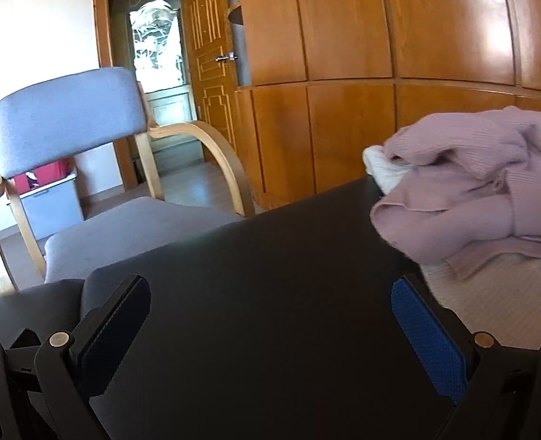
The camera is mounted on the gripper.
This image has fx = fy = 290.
Point (223, 15) is how far from point (265, 68) (inches)? Tell me briefly.
Approximately 35.5 inches.
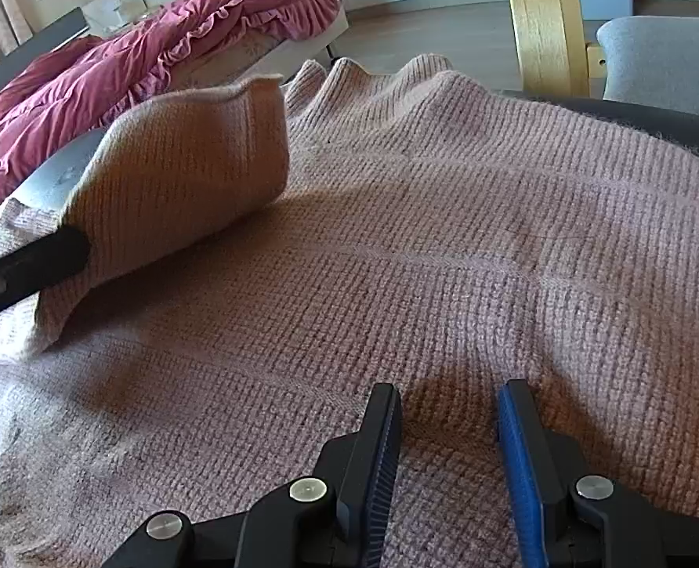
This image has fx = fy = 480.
The pink knit sweater at (571, 254) is how far from point (528, 425) (inches)? Tell me briefly.
Approximately 2.5 inches.
